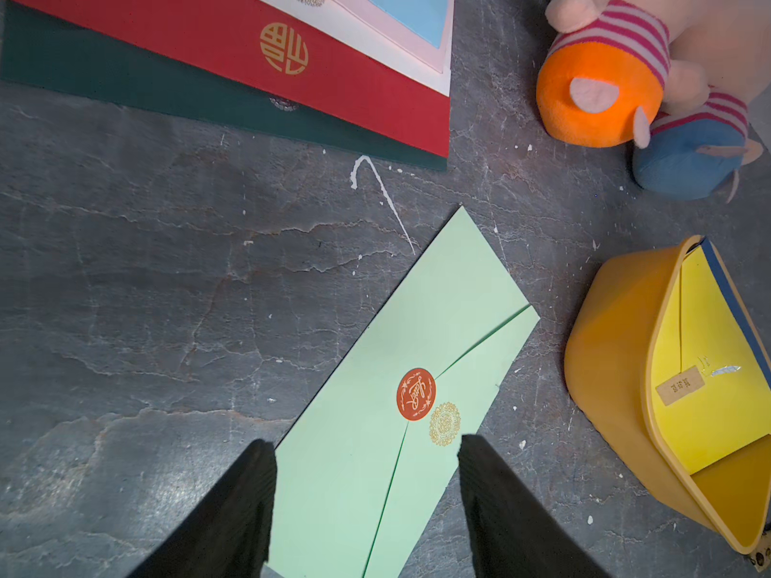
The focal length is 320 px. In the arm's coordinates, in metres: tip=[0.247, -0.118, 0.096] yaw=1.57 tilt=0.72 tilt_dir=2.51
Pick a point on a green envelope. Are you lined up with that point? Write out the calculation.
Green envelope: at (366, 470)
Where the gripper would land if lowered straight down: (292, 393)
Error right in the picture ≈ 0.043 m
Error up in the picture ≈ -0.045 m
Picture right, in the arm's axes = (cos(yaw), sin(yaw)) = (cos(1.57), sin(1.57)) = (0.001, 1.000)
Picture up, in the arm's axes = (-sin(yaw), cos(yaw)) = (-1.000, 0.001)
Move = error right · picture right + error up · picture up = 0.043 · (0.001, 1.000) + (-0.045) · (-1.000, 0.001) = (0.045, 0.043) m
Goal = tip + move = (0.247, -0.118) + (0.045, 0.043) = (0.292, -0.075) m
Length of the move = √(0.045² + 0.043²) = 0.062 m
Lined up (within 0.02 m)? 0.062 ≥ 0.02, so no
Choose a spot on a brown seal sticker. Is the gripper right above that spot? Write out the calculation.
Brown seal sticker: at (418, 384)
Where the gripper would land if lowered straight down: (292, 393)
Error right in the picture ≈ 0.079 m
Error up in the picture ≈ -0.003 m
Picture right, in the arm's axes = (cos(yaw), sin(yaw)) = (cos(1.57), sin(1.57)) = (0.001, 1.000)
Picture up, in the arm's axes = (-sin(yaw), cos(yaw)) = (-1.000, 0.001)
Move = error right · picture right + error up · picture up = 0.079 · (0.001, 1.000) + (-0.003) · (-1.000, 0.001) = (0.003, 0.079) m
Goal = tip + move = (0.247, -0.118) + (0.003, 0.079) = (0.250, -0.039) m
Length of the move = √(0.003² + 0.079²) = 0.079 m
Lined up (within 0.02 m)? 0.079 ≥ 0.02, so no
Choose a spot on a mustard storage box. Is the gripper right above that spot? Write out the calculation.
Mustard storage box: at (723, 496)
Where the gripper would land if lowered straight down: (292, 393)
Error right in the picture ≈ 0.378 m
Error up in the picture ≈ -0.118 m
Picture right, in the arm's axes = (cos(yaw), sin(yaw)) = (cos(1.57), sin(1.57)) = (0.001, 1.000)
Picture up, in the arm's axes = (-sin(yaw), cos(yaw)) = (-1.000, 0.001)
Move = error right · picture right + error up · picture up = 0.378 · (0.001, 1.000) + (-0.118) · (-1.000, 0.001) = (0.118, 0.378) m
Goal = tip + move = (0.247, -0.118) + (0.118, 0.378) = (0.365, 0.260) m
Length of the move = √(0.118² + 0.378²) = 0.396 m
Lined up (within 0.02 m)? 0.396 ≥ 0.02, so no
